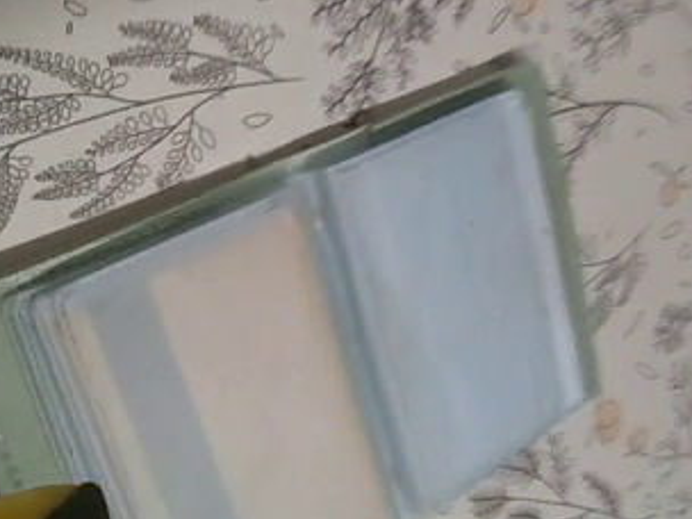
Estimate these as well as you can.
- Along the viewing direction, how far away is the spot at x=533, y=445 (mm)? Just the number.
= 262
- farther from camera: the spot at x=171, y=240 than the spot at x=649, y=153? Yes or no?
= no
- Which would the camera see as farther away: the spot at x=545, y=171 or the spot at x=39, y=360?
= spot at x=545, y=171
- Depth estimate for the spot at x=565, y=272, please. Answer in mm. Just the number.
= 244
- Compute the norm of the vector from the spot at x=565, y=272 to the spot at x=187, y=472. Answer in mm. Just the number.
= 115
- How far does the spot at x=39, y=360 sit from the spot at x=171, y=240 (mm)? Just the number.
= 33
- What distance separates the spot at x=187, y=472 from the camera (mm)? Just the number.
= 192
